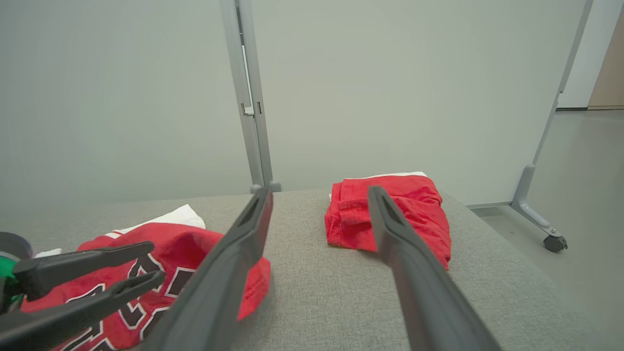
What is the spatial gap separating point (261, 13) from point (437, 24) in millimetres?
464

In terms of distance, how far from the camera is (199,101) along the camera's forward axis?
2.181 feet

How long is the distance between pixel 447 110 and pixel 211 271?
32.72 inches

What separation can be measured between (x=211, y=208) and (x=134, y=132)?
46.0 cm

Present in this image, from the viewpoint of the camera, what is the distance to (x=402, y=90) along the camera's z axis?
701 mm

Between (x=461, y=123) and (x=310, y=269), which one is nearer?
(x=310, y=269)

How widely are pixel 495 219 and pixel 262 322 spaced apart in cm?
108.2

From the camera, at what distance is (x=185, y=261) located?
219mm

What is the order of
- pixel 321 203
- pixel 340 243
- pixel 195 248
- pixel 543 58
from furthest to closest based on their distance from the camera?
pixel 543 58 → pixel 321 203 → pixel 340 243 → pixel 195 248

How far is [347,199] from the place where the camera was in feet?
1.184

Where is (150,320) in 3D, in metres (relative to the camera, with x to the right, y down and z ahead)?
(-0.146, 0.133, 0.212)

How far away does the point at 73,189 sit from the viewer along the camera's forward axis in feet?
2.463

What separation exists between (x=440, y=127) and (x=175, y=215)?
0.758m

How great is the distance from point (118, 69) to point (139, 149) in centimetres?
22.3

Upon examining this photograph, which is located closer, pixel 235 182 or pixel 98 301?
pixel 98 301

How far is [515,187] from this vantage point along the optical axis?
873mm

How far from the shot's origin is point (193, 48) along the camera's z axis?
60.9 centimetres

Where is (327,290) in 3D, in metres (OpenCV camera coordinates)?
(0.017, 0.128, 0.263)

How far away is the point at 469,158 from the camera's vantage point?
2.652 ft

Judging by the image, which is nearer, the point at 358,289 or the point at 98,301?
the point at 98,301

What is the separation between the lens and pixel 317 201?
1.431 feet

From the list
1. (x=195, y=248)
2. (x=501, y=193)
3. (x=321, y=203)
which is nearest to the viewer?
(x=195, y=248)

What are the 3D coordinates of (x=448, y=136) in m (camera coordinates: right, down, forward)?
(0.436, -0.121, 0.771)
